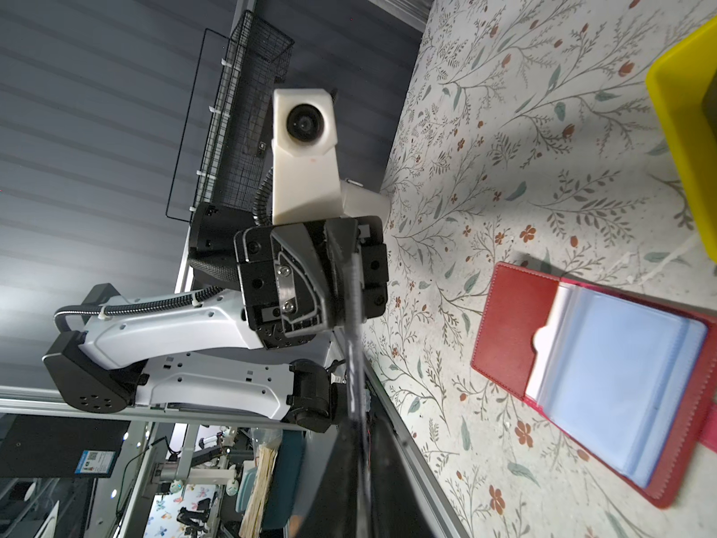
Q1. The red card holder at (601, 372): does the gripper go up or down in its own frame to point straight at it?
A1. Move the gripper down.

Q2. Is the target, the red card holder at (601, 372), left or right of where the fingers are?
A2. The red card holder at (601, 372)? right.

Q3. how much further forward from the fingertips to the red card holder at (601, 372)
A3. Approximately 9.2 cm.

